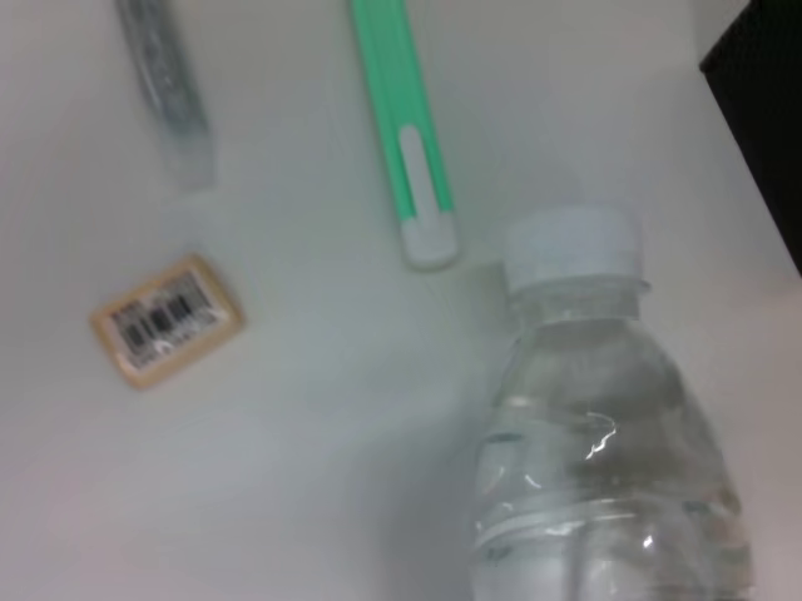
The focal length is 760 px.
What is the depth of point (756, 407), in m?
0.206
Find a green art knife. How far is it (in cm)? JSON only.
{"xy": [402, 127], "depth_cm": 20.9}
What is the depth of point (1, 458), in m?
0.194
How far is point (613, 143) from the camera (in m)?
0.220
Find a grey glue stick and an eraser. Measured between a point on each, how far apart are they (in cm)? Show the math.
Grey glue stick: pixel (164, 74), depth ≈ 20.5 cm
Eraser: pixel (167, 321), depth ≈ 19.3 cm
Difference in the image plane ≈ 6.6 cm
Depth difference = 20.5 - 19.3 = 1.2 cm
Straight-line distance = sqrt(difference in the image plane^2 + depth difference^2) = sqrt(6.6^2 + 1.2^2) = 6.7 cm
